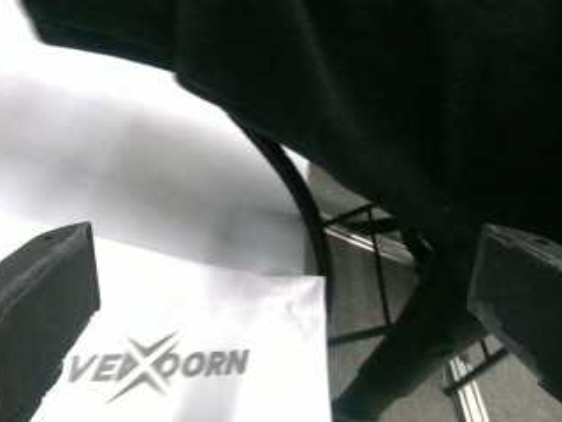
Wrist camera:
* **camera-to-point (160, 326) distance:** 14.7 cm.
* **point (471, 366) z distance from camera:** 117.3 cm.
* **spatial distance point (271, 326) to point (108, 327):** 6.9 cm.
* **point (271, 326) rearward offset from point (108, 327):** 3.3 cm.
